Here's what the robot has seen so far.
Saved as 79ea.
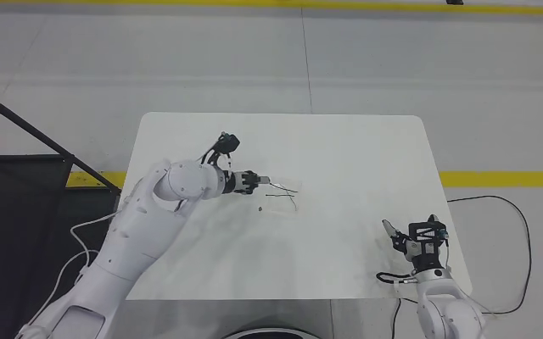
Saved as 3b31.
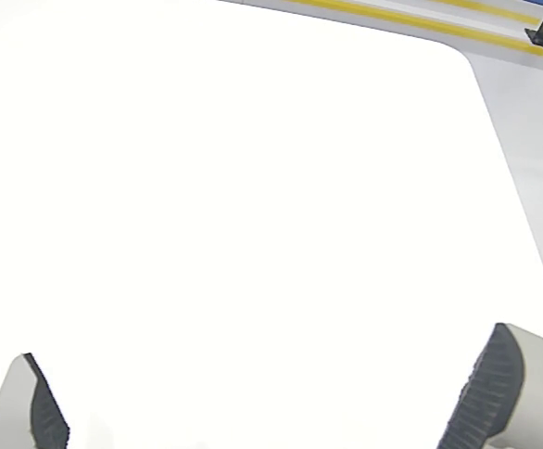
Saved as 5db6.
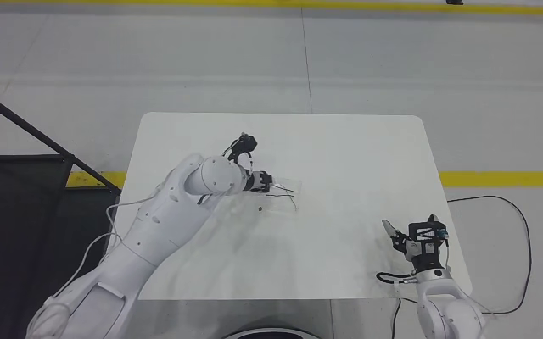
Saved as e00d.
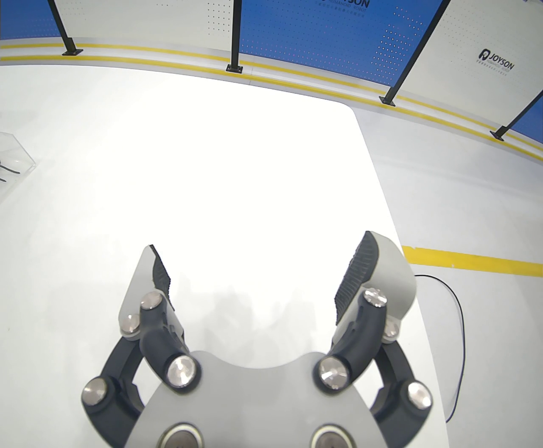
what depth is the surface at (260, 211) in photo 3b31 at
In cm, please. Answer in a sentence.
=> The depth is 27.0 centimetres.
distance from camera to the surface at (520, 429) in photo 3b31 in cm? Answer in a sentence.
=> Its depth is about 7.2 centimetres.
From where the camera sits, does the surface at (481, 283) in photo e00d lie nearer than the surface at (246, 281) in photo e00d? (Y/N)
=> N
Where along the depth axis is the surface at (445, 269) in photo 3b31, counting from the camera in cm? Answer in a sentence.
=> The surface at (445, 269) in photo 3b31 sits about 25.9 centimetres away.
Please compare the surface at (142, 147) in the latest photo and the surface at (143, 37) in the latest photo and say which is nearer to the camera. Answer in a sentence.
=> The nearer one is the surface at (142, 147) in the latest photo.
